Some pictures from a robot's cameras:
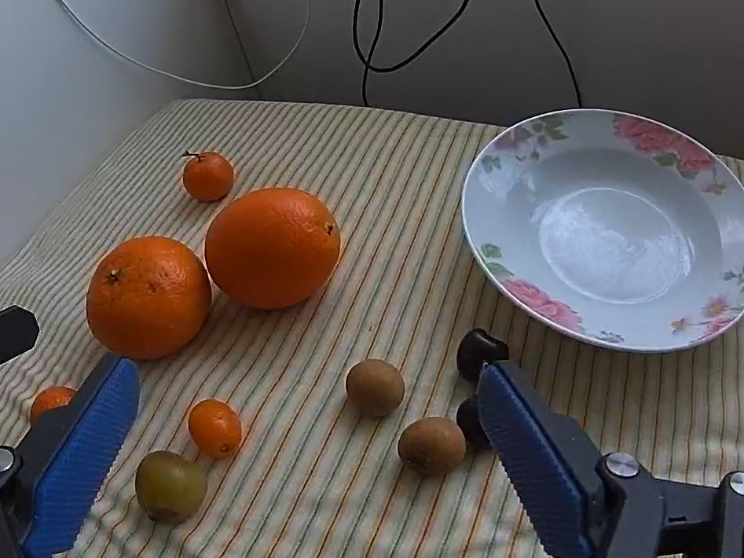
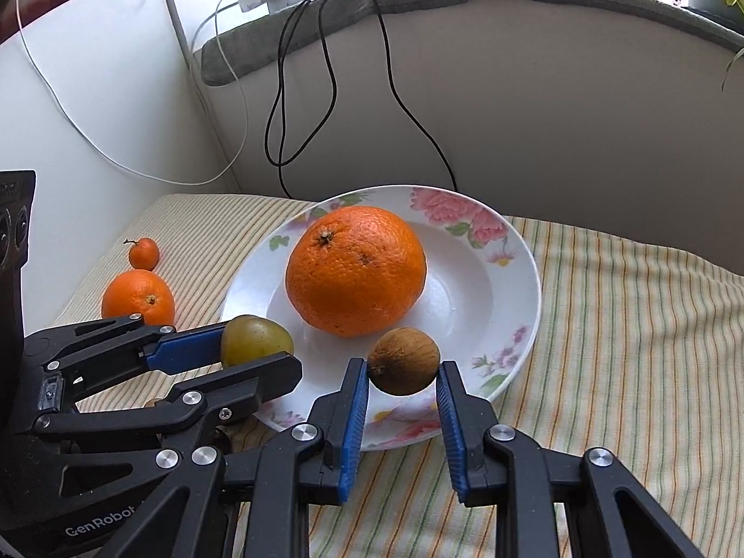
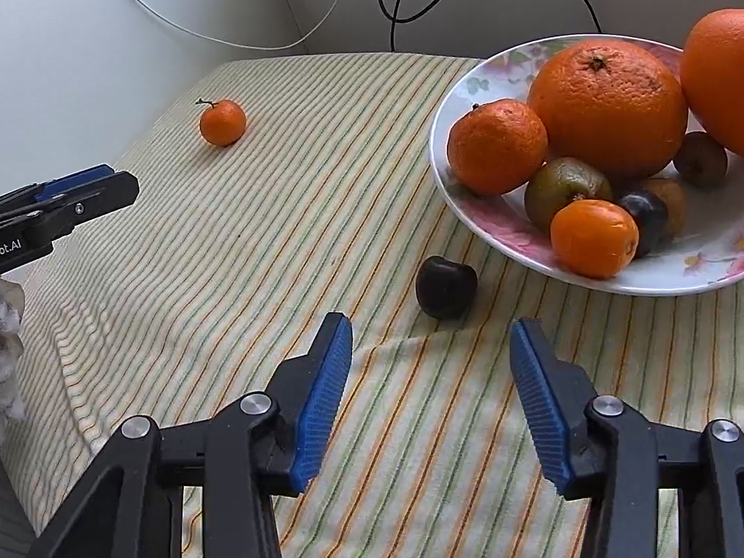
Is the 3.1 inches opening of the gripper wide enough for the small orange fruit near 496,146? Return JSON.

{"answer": true}

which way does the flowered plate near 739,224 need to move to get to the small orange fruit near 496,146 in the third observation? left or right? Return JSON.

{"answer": "left"}

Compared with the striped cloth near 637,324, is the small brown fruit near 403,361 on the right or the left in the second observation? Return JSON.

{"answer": "left"}

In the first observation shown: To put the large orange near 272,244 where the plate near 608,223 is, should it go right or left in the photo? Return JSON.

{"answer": "right"}

